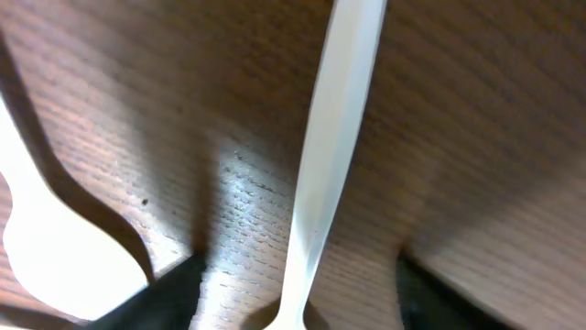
> Side of the spoon at (342, 82) with respect to the end effector: left or right?
right
> up or down in the picture so the gripper points at the spoon at (342, 82)
up
